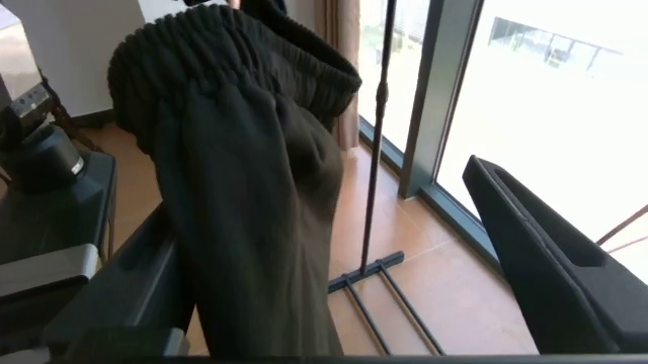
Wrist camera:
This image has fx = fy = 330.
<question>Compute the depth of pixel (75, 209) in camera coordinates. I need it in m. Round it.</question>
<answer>0.45</answer>
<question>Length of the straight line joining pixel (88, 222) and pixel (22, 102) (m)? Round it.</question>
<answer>0.17</answer>
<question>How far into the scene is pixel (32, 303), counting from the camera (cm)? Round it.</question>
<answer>36</answer>
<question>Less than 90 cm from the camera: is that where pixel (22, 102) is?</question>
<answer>Yes.</answer>
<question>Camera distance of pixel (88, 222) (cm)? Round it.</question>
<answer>44</answer>
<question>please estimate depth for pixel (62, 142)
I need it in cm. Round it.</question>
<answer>47</answer>
